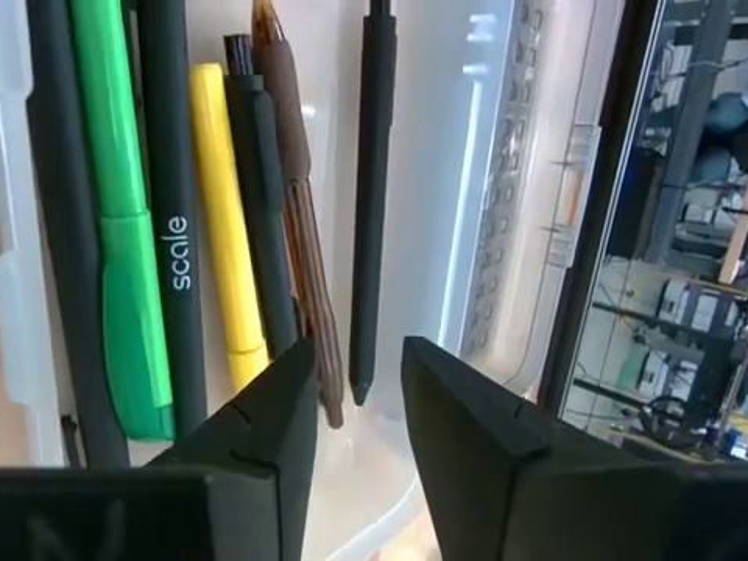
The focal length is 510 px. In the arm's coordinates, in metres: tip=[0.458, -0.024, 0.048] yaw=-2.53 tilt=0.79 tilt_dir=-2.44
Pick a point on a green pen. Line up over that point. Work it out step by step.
Green pen: pixel (133, 314)
Going straight down, the gripper lands at: (250, 315)
Gap right in the picture ~ -0.033 m
Gap up in the picture ~ 0.010 m
Picture right, in the arm's axes = (cos(yaw), sin(yaw)) = (cos(-2.53), sin(-2.53)) = (-0.819, -0.574)
Picture up, in the arm's axes = (-sin(yaw), cos(yaw)) = (0.574, -0.819)
Move = gap right * picture right + gap up * picture up = -0.033 * (-0.819, -0.574) + 0.010 * (0.574, -0.819) = (0.033, 0.011) m
Goal = tip + move = (0.458, -0.024) + (0.033, 0.011) = (0.491, -0.013) m
Distance to move = sqrt(0.033**2 + 0.011**2) = 0.035 m
Lined up before moving (within 0.02 m)? 0.035 >= 0.02, so no
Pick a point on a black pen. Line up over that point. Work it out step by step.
Black pen: pixel (251, 106)
Going straight down, the gripper lands at: (250, 315)
Gap right in the picture ~ 0.002 m
Gap up in the picture ~ 0.053 m
Picture right, in the arm's axes = (cos(yaw), sin(yaw)) = (cos(-2.53), sin(-2.53)) = (-0.819, -0.574)
Picture up, in the arm's axes = (-sin(yaw), cos(yaw)) = (0.574, -0.819)
Move = gap right * picture right + gap up * picture up = 0.002 * (-0.819, -0.574) + 0.053 * (0.574, -0.819) = (0.029, -0.045) m
Goal = tip + move = (0.458, -0.024) + (0.029, -0.045) = (0.487, -0.069) m
Distance to move = sqrt(0.029**2 + (-0.045)**2) = 0.054 m
Lined up before moving (within 0.02 m)? 0.054 >= 0.02, so no
